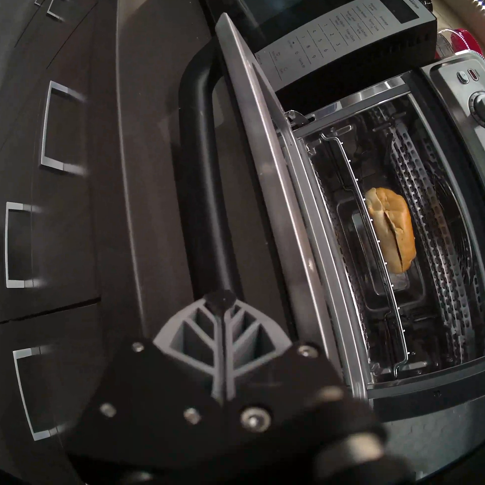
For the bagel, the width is 0.041m.
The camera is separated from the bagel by 0.259m.
